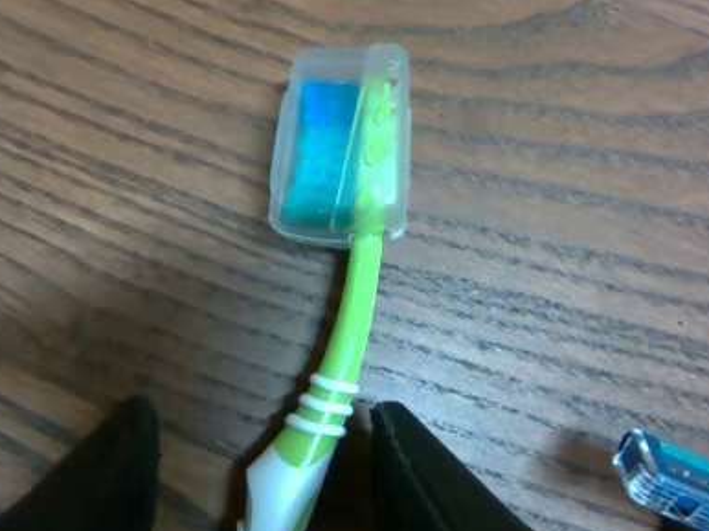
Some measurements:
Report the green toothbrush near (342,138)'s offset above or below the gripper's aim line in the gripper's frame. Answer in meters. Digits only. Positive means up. 0.038
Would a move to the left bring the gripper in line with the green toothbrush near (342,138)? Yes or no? no
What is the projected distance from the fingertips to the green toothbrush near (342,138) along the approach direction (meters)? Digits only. 0.030
